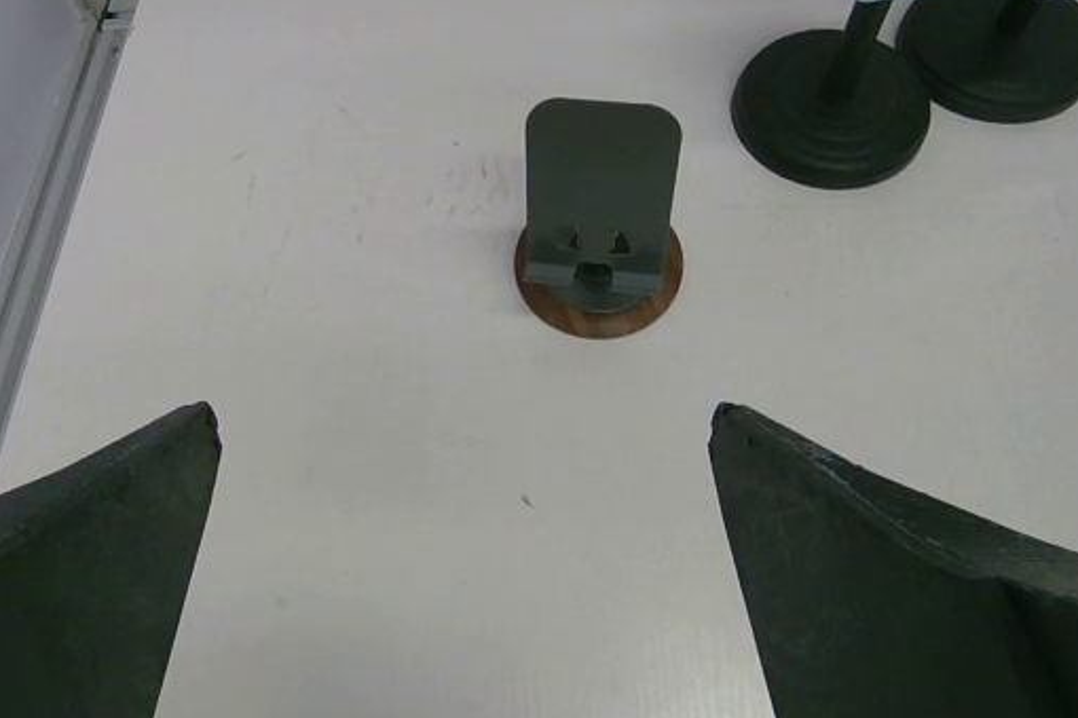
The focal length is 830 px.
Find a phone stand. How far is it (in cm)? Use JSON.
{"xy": [831, 108], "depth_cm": 48.2}
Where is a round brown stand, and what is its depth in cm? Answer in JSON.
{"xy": [567, 319], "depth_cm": 45.4}
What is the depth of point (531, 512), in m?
0.414
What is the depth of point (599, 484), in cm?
41.6
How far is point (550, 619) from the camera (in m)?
0.390
